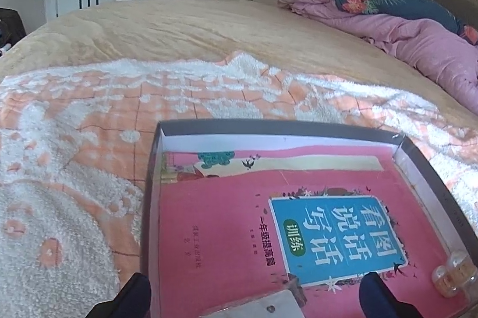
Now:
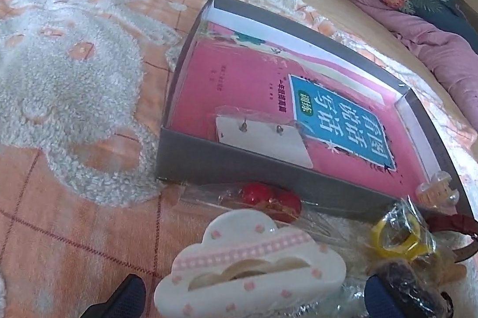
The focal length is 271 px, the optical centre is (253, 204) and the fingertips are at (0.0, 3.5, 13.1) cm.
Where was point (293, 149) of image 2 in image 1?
out of view
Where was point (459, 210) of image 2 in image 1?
out of view
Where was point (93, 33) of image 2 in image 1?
[53, 224]
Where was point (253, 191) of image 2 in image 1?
out of view
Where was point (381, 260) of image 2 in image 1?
out of view
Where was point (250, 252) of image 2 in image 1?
out of view
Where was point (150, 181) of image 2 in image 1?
out of view
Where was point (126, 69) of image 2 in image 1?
[99, 270]
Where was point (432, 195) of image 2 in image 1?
[450, 278]
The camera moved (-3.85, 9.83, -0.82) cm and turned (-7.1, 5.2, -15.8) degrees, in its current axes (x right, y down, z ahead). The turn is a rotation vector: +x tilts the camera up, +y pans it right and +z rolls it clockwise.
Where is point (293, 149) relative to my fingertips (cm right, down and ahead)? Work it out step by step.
Same point in image 1: out of view, so can't triangulate
Estimated depth: about 18.3 cm
Right of the camera = (x - centre x) * depth / focal length = (293 - 253) * 18.3 / 271 = 2.7 cm
Down from the camera = (y - centre y) * depth / focal length = (149 - 204) * 18.3 / 271 = -3.7 cm
Offset = (right, down, depth) - fingertips = (2.7, -3.7, 18.3) - (0.0, 3.5, 13.1) = (2.7, -7.2, 5.2) cm
Would the fingertips close on that exact spot? no
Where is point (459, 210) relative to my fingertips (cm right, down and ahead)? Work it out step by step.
Same point in image 1: out of view, so can't triangulate
Estimated depth: about 23.7 cm
Right of the camera: about 23.0 cm
Down from the camera: about 0.6 cm
Offset = (right, down, depth) - fingertips = (23.0, 0.6, 23.7) - (0.0, 3.5, 13.1) = (23.0, -2.9, 10.6) cm
Would the fingertips close on that exact spot? no
